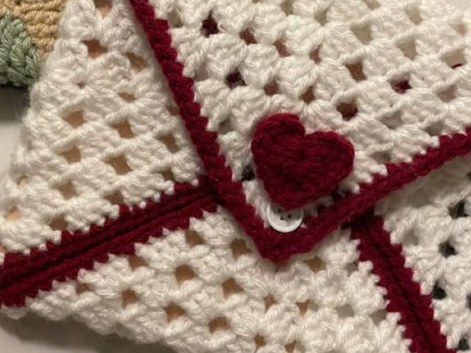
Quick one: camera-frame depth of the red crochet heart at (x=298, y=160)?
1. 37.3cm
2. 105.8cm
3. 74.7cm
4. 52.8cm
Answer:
4
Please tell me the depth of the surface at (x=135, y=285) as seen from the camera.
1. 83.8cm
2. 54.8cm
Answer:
2
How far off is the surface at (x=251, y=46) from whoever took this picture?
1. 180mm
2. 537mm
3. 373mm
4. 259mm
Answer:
2
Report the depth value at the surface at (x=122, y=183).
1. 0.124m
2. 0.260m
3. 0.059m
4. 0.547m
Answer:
4
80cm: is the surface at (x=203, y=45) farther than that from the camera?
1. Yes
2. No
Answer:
2
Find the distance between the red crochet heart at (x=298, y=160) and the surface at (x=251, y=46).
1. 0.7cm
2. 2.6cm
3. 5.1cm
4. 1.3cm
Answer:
3
